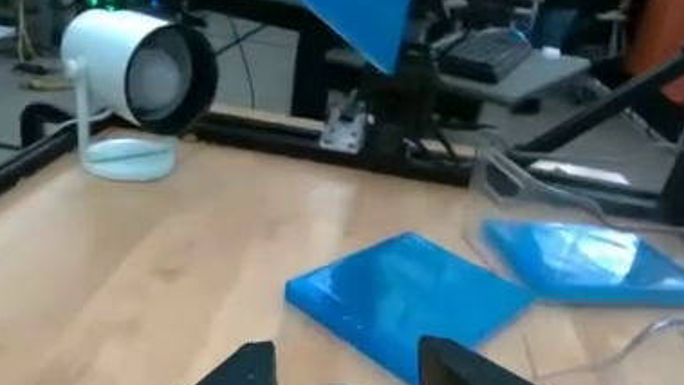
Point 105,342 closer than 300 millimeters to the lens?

nope

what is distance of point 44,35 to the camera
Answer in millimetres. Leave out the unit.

3905

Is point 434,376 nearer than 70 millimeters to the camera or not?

nope

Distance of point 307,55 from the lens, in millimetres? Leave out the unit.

1150

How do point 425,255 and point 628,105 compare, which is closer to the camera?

point 425,255

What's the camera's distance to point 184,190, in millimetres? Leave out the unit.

624

